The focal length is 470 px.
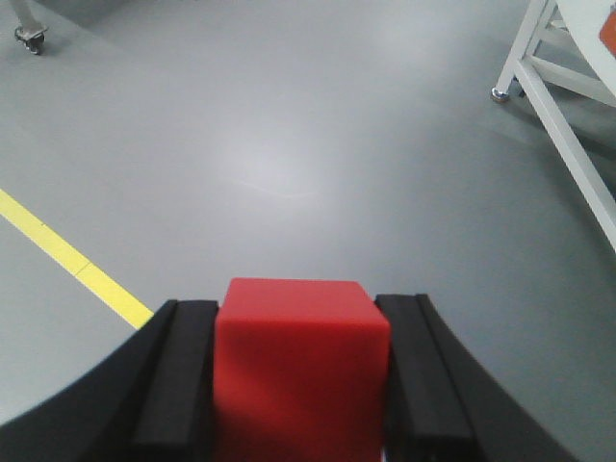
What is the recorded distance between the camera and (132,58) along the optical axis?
1.717 metres

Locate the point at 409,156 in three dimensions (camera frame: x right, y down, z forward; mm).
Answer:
(345, -161, 1462)

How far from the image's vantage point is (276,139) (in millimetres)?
1491

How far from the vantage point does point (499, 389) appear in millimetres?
88

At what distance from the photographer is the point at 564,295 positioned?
1.211 meters

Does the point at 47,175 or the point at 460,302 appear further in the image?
the point at 47,175

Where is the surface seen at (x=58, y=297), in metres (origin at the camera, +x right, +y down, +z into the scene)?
(-0.588, 0.219, 1.189)

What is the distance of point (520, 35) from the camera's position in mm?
1449

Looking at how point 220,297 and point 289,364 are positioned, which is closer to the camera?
point 289,364

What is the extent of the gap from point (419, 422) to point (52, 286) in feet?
4.273

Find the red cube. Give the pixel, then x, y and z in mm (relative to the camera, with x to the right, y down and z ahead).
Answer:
[299,384], at (1, 37, 102)

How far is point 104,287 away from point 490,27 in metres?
1.639

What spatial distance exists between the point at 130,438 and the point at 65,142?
1.577m

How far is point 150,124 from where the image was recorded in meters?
1.523

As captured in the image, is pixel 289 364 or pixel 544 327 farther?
pixel 544 327

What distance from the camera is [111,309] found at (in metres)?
1.172

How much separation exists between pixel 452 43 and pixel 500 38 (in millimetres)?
188

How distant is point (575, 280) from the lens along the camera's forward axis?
1232 millimetres
